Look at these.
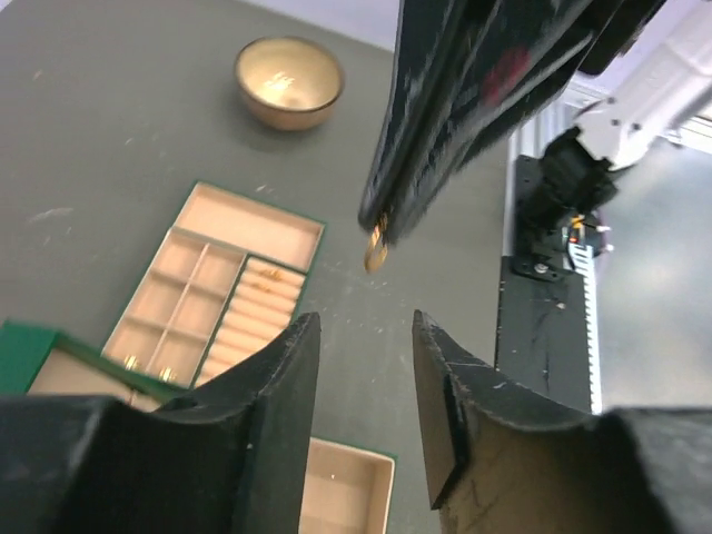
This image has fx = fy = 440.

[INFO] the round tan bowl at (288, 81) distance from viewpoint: 58.1 cm
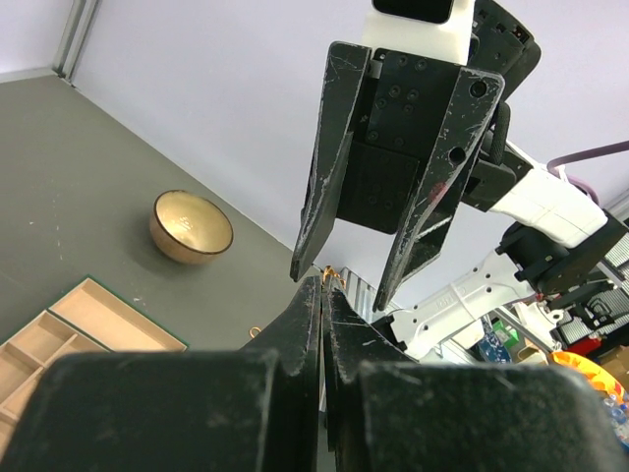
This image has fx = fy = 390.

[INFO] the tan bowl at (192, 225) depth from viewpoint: 64.3 cm
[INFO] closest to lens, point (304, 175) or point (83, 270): Point (83, 270)
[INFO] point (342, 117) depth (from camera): 19.7 cm
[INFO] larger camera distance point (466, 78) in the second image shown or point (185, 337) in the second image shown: Point (185, 337) in the second image shown
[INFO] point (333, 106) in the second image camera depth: 19.8 cm
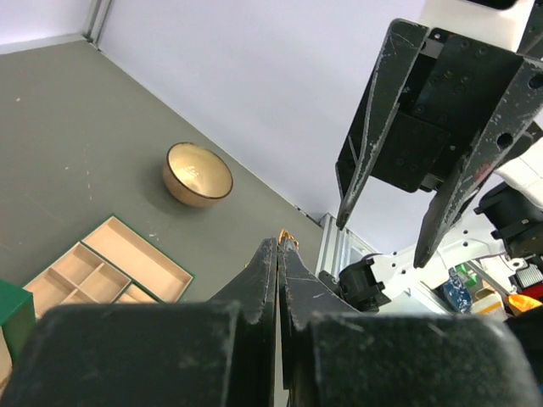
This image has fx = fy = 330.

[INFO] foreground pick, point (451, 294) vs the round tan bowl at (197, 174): The round tan bowl at (197, 174)
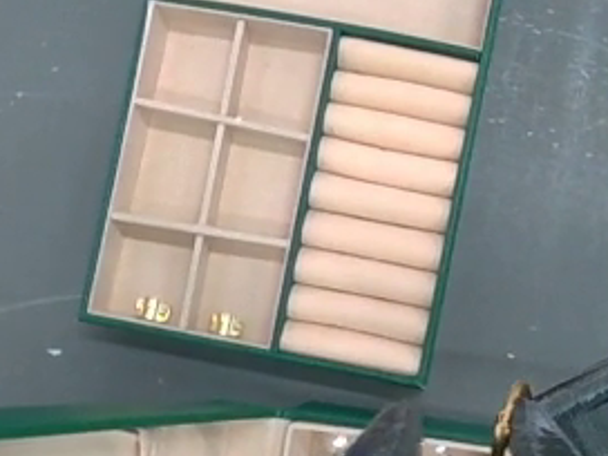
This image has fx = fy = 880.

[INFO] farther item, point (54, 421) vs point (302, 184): Point (302, 184)
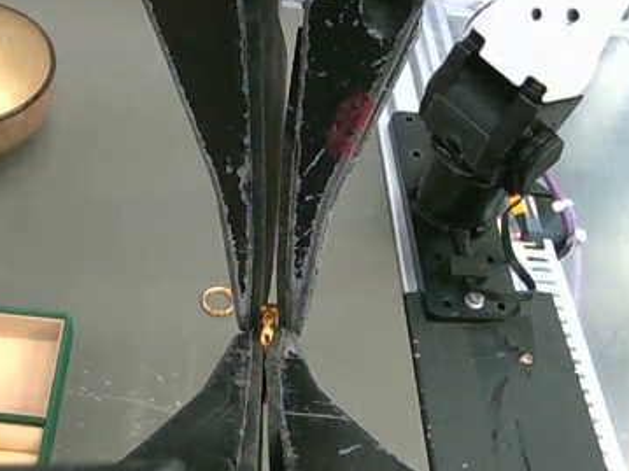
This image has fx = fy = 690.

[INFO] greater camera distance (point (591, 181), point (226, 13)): Point (591, 181)
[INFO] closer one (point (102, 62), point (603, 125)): Point (102, 62)
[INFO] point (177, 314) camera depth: 44.2 cm
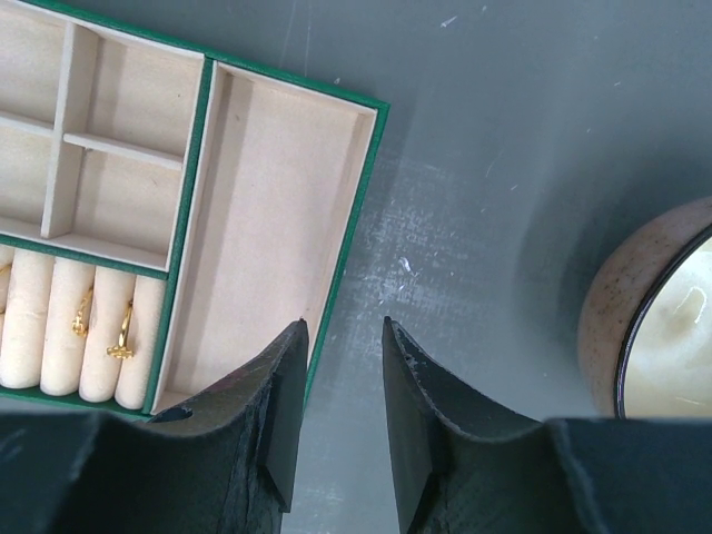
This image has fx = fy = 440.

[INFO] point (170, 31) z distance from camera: 17.2 cm
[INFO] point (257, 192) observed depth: 18.9 cm
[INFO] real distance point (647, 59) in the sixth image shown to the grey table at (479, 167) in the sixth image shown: 8.9 cm
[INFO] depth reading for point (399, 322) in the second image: 58.1 cm
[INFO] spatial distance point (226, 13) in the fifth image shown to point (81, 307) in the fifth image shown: 36.6 cm
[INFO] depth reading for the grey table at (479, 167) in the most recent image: 19.8 cm
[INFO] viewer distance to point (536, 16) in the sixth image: 18.4 cm
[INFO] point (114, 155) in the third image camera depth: 57.9 cm
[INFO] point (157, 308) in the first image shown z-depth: 43.0 cm
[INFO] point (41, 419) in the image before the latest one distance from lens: 36.0 cm
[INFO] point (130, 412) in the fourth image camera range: 28.2 cm
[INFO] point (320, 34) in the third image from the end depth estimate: 40.2 cm
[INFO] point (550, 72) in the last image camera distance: 19.0 cm
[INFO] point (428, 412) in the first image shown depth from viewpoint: 10.6 cm
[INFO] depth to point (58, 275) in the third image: 39.2 cm
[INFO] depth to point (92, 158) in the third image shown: 54.6 cm
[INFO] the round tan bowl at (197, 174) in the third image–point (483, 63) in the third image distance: 53.3 cm
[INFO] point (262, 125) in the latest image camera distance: 18.2 cm
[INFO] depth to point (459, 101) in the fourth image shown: 38.5 cm
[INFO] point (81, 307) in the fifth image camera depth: 42.9 cm
